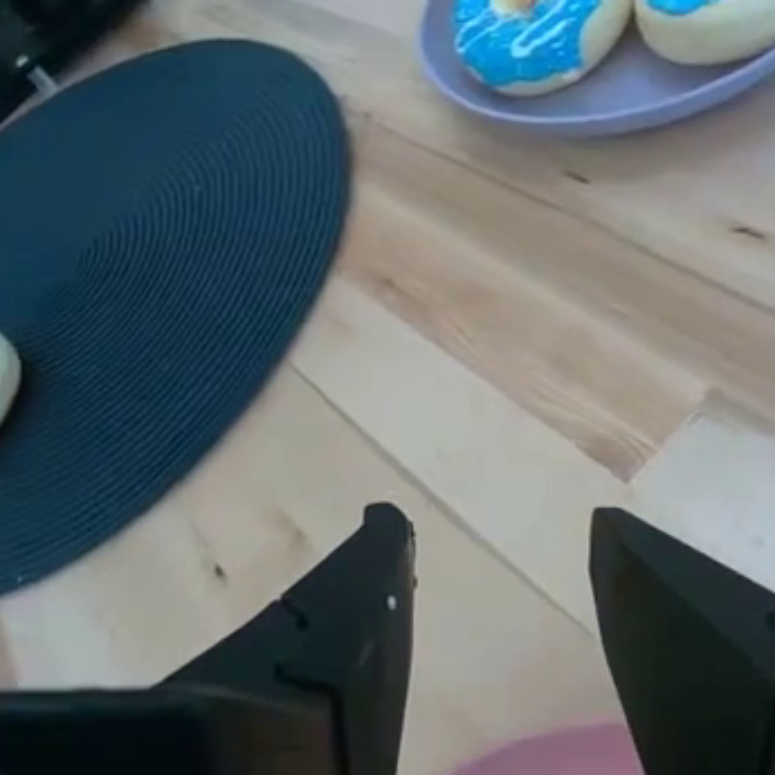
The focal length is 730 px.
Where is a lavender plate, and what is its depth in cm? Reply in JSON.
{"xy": [582, 111], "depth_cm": 31.0}
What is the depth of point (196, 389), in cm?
32.3
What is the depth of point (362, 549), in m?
0.090
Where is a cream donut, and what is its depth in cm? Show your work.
Location: (533, 43)
Edges: (457, 48), (609, 48)
Size in the image = 609 - 457 = 152 px
Physical size ≈ 6.8 cm
Distance from the camera = focal length · physical size / size in the image = 730 · 6.8 / 152 = 32.7 cm
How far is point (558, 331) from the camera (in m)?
0.270
